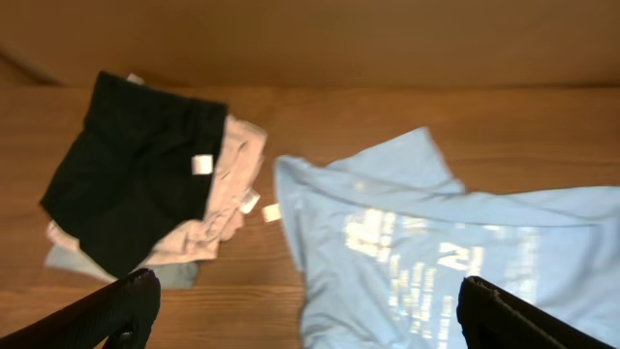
Input: Test item: indicate whether the beige cloth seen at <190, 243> is located left or right of the gripper.
Output: Left.
Input: Where is the black garment seen at <126, 190> left-right relative to the gripper fingers, and how far?
Output: Left by 25.6 cm.
Input: How far past the fingertips, in the pointing direction, is the beige cloth?
Output: 29.6 cm.
Input: How deep is the black garment seen at <126, 190> relative to the fingertips, in the gripper's pointing direction?
Output: 30.9 cm.
